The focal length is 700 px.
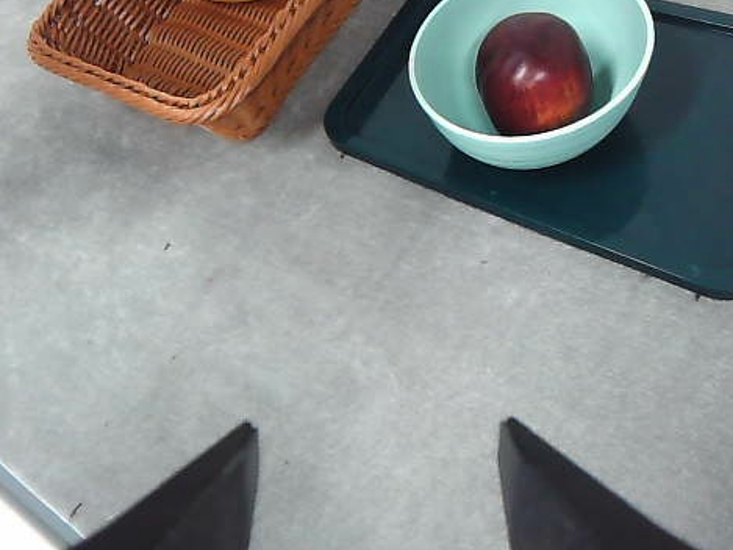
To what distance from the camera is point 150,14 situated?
52.2cm

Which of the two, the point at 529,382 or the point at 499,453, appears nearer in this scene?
the point at 499,453

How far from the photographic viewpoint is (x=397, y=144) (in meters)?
0.42

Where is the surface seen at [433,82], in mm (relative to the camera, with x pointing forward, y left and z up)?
(375, -36, 103)

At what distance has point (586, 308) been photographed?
343 millimetres

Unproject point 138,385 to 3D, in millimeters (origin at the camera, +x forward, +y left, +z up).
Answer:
(396, 127, -62)

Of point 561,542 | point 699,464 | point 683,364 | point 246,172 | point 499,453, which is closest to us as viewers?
point 561,542

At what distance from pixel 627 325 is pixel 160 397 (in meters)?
0.25

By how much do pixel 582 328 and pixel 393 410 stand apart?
10.0 centimetres

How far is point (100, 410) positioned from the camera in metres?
0.40

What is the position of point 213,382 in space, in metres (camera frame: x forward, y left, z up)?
(0.382, 0.083, -0.058)

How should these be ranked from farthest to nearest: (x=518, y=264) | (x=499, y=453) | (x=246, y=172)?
(x=246, y=172), (x=518, y=264), (x=499, y=453)

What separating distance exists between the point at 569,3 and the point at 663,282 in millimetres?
159

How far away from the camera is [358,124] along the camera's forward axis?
0.44m

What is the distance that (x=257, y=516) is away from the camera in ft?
1.12

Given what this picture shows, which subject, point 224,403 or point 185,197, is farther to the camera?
point 185,197

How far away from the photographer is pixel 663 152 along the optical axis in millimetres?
366

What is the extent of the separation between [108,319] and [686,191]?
32.9 centimetres

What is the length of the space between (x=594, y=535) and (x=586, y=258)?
0.29 meters

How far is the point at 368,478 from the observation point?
33.4 centimetres

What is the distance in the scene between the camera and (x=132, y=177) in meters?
0.47

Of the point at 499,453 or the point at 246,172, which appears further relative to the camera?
the point at 246,172

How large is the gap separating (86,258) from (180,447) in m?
0.15
